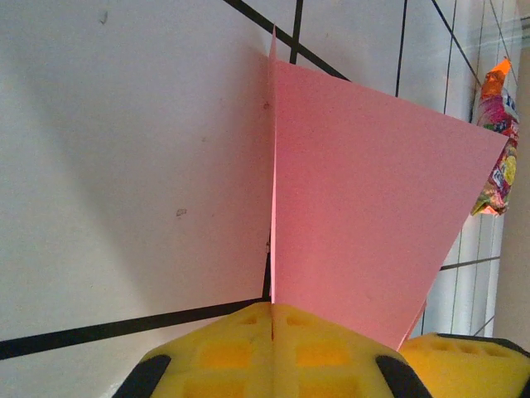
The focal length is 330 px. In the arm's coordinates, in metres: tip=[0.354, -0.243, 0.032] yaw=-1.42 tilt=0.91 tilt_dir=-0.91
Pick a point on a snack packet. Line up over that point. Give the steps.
Snack packet: pixel (509, 156)
Where the gripper would land: (219, 301)
Error right in the picture ≈ 0.361 m
Error up in the picture ≈ 0.066 m
Picture right, in the arm's axes = (cos(yaw), sin(yaw)) = (cos(-1.42), sin(-1.42)) = (0.150, -0.989)
Picture up, in the arm's axes = (-sin(yaw), cos(yaw)) = (0.989, 0.150)
Move = error right × picture right + error up × picture up = 0.361 × (0.150, -0.989) + 0.066 × (0.989, 0.150) = (0.119, -0.347) m
Target = tip + move = (0.354, -0.243) + (0.119, -0.347) = (0.473, -0.590) m
Length of the move = √(0.119² + (-0.347)²) = 0.367 m
Lined up before moving (within 0.02 m)? 0.367 ≥ 0.02, so no
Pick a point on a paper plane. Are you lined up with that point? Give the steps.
Paper plane: pixel (365, 207)
Where the gripper would land: (219, 301)
Error right in the picture ≈ 0.059 m
Error up in the picture ≈ 0.029 m
Picture right, in the arm's axes = (cos(yaw), sin(yaw)) = (cos(-1.42), sin(-1.42)) = (0.150, -0.989)
Picture up, in the arm's axes = (-sin(yaw), cos(yaw)) = (0.989, 0.150)
Move = error right × picture right + error up × picture up = 0.059 × (0.150, -0.989) + 0.029 × (0.989, 0.150) = (0.038, -0.054) m
Target = tip + move = (0.354, -0.243) + (0.038, -0.054) = (0.392, -0.297) m
Length of the move = √(0.038² + (-0.054)²) = 0.066 m
Lined up (within 0.02 m)? 0.066 ≥ 0.02, so no
